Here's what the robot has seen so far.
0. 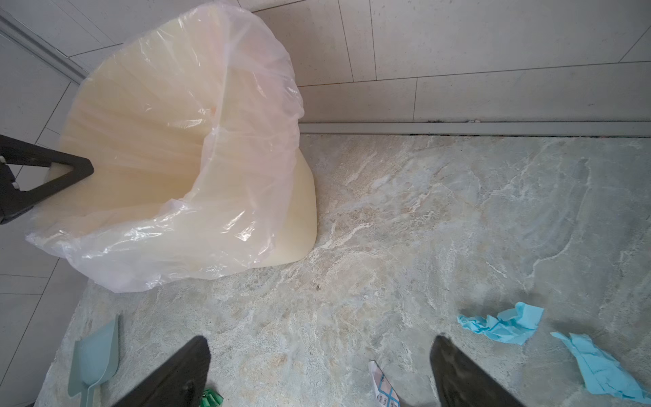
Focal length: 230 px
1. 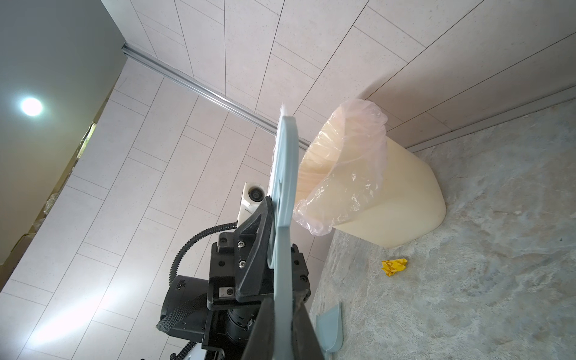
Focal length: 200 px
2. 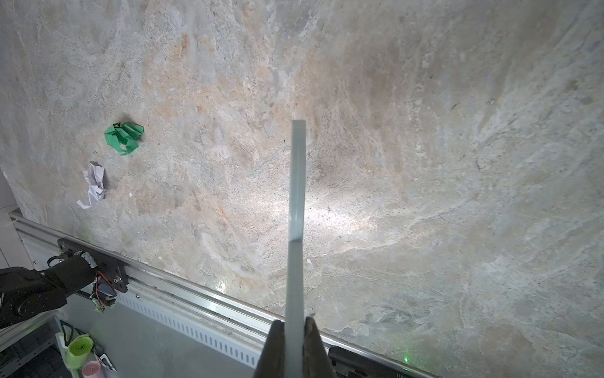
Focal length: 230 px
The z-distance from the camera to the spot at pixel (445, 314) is 9.4 in.
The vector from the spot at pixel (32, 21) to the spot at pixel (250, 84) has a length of 13.8 in.
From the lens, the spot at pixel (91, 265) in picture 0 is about 8.1 in away.
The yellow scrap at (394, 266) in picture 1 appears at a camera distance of 18.1 in.
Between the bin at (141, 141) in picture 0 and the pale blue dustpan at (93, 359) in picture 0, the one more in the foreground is the bin.
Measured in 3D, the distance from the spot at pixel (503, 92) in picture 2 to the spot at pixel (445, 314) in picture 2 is 7.8 in.
